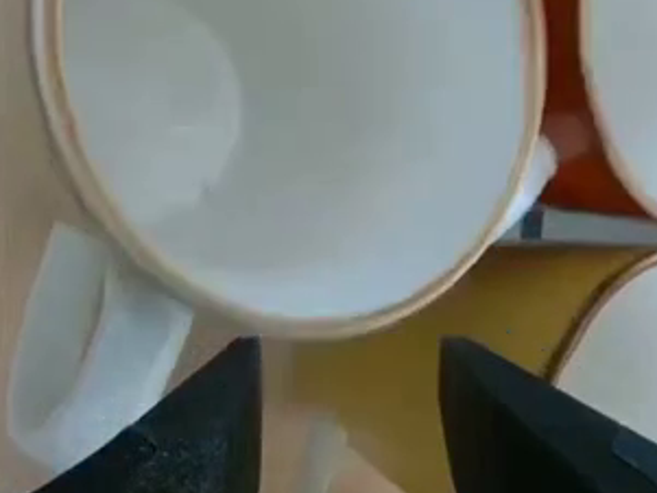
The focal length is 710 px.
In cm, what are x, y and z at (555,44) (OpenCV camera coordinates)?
(4.7, -4.2, 15.0)

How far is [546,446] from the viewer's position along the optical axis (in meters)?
0.07

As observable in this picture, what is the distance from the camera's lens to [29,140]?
0.34m

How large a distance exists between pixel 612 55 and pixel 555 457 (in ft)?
0.35

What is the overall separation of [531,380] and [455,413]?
0.01 metres

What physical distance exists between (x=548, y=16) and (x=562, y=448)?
105 millimetres

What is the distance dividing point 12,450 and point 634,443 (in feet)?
1.13

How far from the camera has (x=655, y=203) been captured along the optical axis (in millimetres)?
165

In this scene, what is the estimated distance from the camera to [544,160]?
0.530 feet

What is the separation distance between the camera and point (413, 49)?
0.478 ft

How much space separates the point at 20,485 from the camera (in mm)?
350

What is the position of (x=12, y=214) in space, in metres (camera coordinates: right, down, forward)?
(-0.154, -0.015, 0.337)

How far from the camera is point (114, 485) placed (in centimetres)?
6.2

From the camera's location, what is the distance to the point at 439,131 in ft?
0.48
